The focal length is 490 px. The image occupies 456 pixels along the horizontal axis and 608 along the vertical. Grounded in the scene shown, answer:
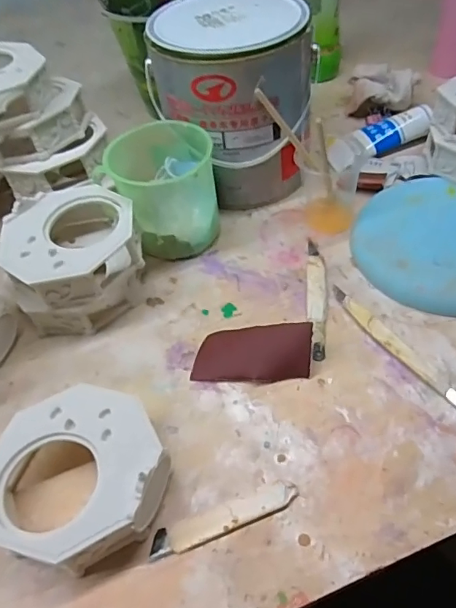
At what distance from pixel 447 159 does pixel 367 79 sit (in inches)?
7.02

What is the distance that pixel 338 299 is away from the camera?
439 millimetres

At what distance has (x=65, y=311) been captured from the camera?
0.426 meters

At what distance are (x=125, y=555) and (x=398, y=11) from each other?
0.952m

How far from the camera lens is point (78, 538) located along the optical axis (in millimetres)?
298

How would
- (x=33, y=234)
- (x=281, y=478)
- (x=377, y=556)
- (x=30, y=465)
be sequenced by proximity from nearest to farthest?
(x=377, y=556) < (x=281, y=478) < (x=30, y=465) < (x=33, y=234)

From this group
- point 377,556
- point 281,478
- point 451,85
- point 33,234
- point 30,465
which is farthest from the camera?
point 451,85

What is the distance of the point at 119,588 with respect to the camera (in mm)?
308

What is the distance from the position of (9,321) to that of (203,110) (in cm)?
26.3

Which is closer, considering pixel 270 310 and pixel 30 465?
pixel 30 465

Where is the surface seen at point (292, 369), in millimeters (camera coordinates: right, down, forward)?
(52, 53, 387)

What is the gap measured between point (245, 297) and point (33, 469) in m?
0.226

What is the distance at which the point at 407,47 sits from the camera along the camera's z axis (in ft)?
2.546

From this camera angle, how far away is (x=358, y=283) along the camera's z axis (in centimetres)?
45.4

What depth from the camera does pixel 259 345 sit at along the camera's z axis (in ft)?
1.305

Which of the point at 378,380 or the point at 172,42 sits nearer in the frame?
the point at 378,380

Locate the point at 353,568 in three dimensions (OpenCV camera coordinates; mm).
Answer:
(78, 165, 295)

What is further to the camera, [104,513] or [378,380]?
[378,380]

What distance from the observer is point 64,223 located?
478mm

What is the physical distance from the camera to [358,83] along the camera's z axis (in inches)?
24.43

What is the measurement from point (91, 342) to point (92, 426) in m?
0.115

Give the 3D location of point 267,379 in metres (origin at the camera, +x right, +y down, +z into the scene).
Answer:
(0.032, 0.061, 0.390)

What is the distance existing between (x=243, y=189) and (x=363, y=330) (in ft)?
0.693
